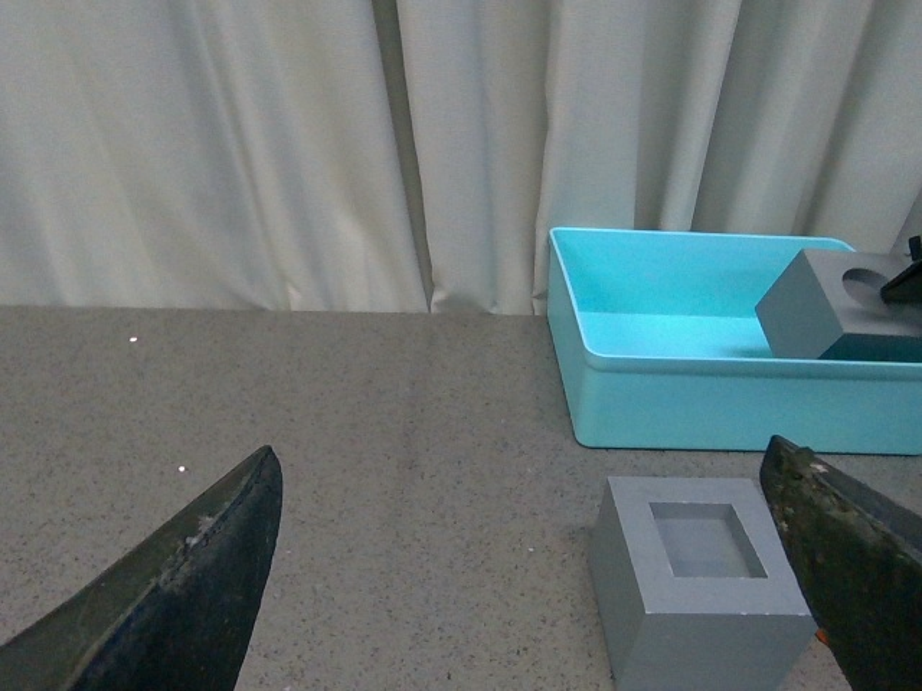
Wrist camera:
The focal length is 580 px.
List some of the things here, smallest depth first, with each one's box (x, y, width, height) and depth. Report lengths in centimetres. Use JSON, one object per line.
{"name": "gray block", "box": [589, 477, 226, 214], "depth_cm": 28.7}
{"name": "gray block", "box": [756, 249, 166, 112], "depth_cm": 44.4}
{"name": "light blue bin", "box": [547, 227, 375, 228], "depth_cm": 62.9}

